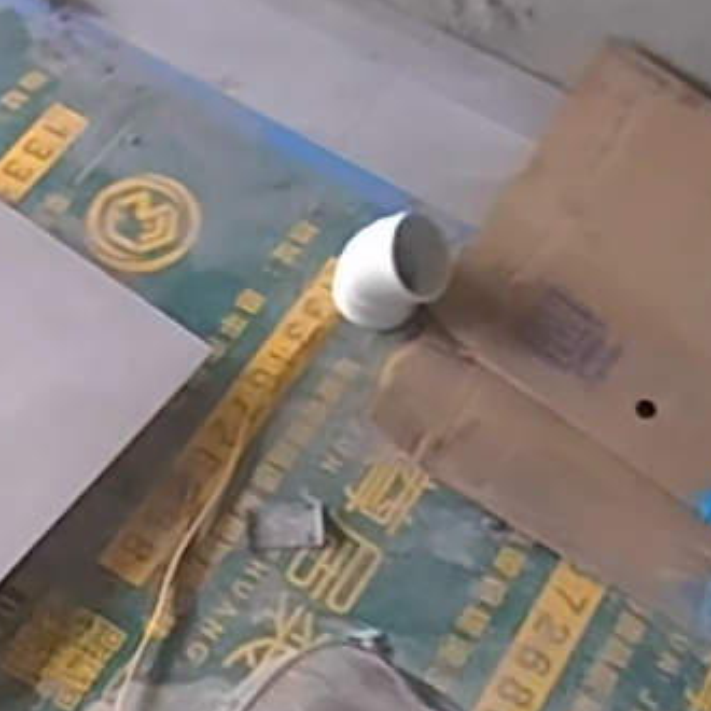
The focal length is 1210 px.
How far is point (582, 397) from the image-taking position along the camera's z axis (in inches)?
63.13

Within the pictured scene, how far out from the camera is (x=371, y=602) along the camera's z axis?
4.854 ft

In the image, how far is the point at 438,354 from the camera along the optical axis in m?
1.64

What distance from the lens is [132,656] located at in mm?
1410

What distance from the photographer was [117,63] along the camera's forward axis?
1.86 meters

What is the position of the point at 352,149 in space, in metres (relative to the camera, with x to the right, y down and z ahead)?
(-0.006, -0.306, 1.836)

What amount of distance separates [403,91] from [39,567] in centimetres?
88.8

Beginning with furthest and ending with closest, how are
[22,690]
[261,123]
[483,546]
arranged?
1. [261,123]
2. [483,546]
3. [22,690]

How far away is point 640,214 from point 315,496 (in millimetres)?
564

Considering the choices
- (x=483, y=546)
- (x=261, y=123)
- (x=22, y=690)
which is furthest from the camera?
(x=261, y=123)

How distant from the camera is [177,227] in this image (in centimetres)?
170.7

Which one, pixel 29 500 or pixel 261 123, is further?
pixel 261 123

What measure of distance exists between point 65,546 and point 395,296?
0.55m

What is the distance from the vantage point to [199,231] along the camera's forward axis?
1.71 metres

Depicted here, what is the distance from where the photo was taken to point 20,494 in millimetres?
1411

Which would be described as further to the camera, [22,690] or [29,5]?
[29,5]

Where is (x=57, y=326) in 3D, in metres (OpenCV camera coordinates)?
(-0.364, -0.035, 1.469)

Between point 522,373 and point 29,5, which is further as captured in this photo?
point 29,5

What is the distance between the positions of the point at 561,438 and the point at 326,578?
14.34 inches

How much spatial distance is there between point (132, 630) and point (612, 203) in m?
0.83

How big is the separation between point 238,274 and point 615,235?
51.1 centimetres

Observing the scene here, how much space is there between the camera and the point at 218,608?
4.740ft

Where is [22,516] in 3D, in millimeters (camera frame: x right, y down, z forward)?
(-392, 189, 1401)
